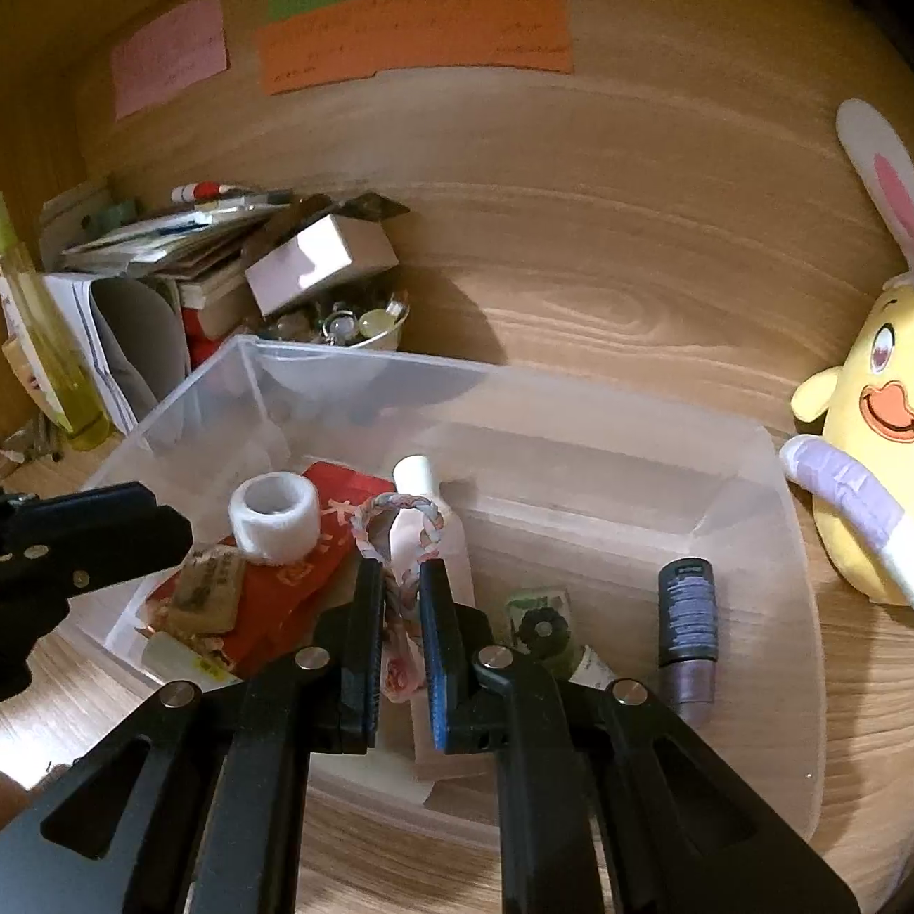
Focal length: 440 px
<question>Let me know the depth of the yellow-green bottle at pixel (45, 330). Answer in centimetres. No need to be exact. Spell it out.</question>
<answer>Twenty-two centimetres</answer>
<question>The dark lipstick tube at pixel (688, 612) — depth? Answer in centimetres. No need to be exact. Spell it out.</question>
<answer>Thirteen centimetres</answer>
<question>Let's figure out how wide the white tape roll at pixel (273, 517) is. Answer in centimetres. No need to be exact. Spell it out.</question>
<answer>Four centimetres</answer>
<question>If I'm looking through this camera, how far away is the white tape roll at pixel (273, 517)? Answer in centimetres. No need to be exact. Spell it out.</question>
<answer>Seventeen centimetres</answer>
